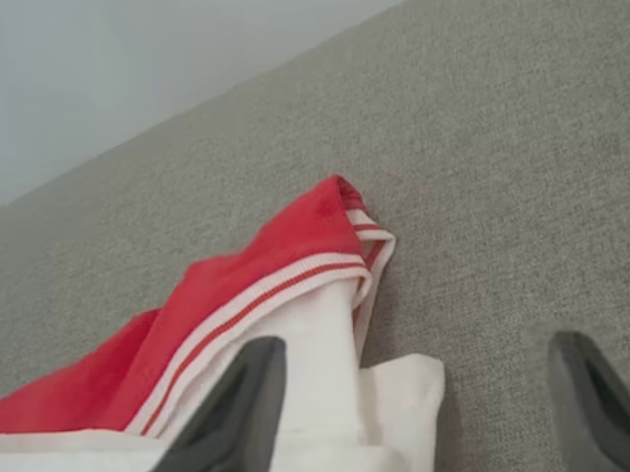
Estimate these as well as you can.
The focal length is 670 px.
Could you check if the spot at pixel [550, 295] is closer to the camera than 10 inches? Return a boolean.

true

What's the as-the-crow-flies distance from the spot at pixel [368, 86] to the spot at pixel [458, 286], in inches?

5.0 inches

What distance separates the spot at pixel [348, 118] from the camera, in inches?

10.3 inches

depth from camera for the spot at pixel [368, 86]
Give it in inches.

10.7 inches

